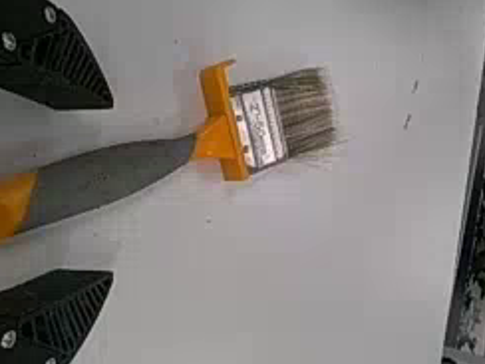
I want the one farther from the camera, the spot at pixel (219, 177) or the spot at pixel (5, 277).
The spot at pixel (219, 177), it's more distant.
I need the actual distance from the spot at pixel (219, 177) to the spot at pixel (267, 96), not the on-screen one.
It comes to 5.7 centimeters.
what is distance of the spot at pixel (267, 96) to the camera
Roughly 25.7 centimeters.
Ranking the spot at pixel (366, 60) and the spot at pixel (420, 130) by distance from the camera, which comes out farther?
The spot at pixel (420, 130) is further away.
